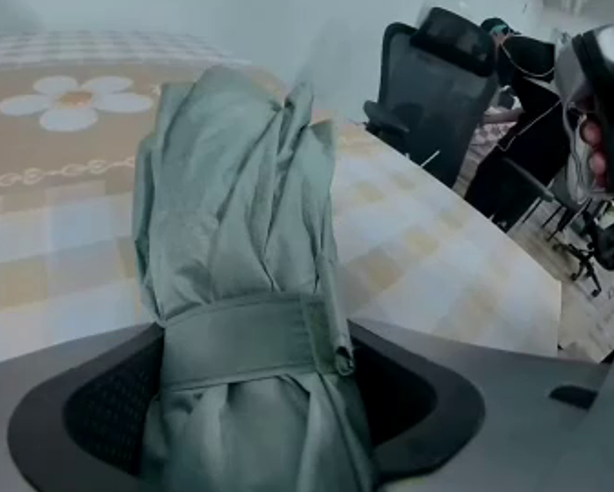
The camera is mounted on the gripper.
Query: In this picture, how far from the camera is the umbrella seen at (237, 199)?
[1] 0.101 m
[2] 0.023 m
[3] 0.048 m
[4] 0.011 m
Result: 1
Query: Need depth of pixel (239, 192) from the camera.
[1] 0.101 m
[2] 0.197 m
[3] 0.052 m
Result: 1
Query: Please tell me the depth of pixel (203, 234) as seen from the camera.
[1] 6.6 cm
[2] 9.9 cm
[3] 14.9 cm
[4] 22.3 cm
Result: 2
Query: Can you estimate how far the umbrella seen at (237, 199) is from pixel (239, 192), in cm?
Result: 0.3 cm.
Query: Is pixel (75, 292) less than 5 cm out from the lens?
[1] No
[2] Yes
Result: 1
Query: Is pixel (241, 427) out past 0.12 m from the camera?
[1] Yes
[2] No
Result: 2
